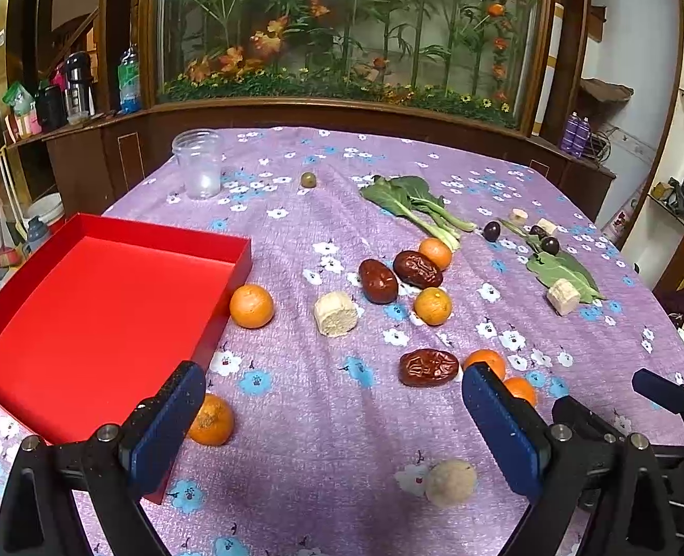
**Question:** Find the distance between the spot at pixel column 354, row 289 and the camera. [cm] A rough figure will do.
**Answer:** approximately 30 centimetres

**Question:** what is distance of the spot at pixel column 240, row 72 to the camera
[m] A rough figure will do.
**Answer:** approximately 1.11 metres

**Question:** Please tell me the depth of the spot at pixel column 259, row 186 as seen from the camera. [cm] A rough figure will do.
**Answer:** approximately 45 centimetres

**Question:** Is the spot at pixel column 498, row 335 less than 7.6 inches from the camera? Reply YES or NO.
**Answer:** NO

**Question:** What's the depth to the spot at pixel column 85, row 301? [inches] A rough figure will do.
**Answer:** approximately 9 inches

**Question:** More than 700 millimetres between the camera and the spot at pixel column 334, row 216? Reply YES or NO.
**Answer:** NO

